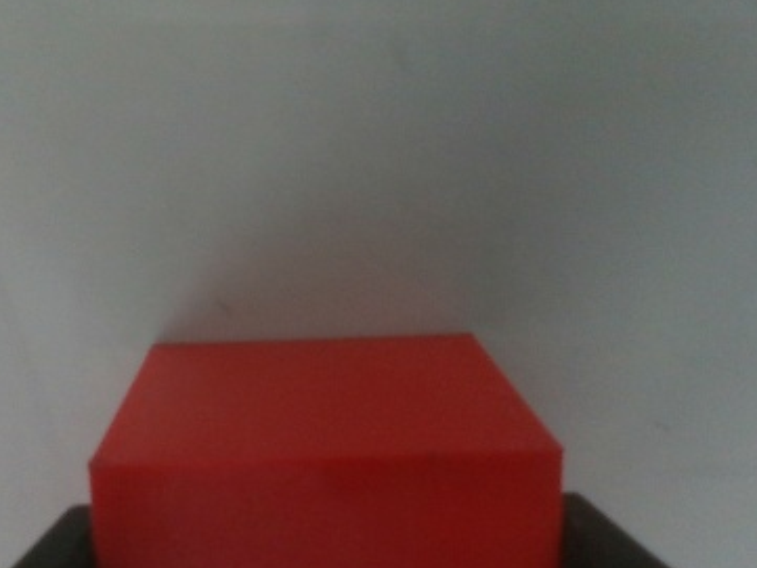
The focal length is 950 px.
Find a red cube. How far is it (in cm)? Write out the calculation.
Location: (328, 508)
Opposite edges: (93, 522), (558, 522)
Apparent size = 558 - 93 = 465 px
Physical size ≈ 5.2 cm
Depth = focal length · physical size / apparent size = 950 · 5.2 / 465 = 10.6 cm
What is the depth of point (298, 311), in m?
0.150
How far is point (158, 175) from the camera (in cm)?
14.4
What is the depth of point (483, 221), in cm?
14.7
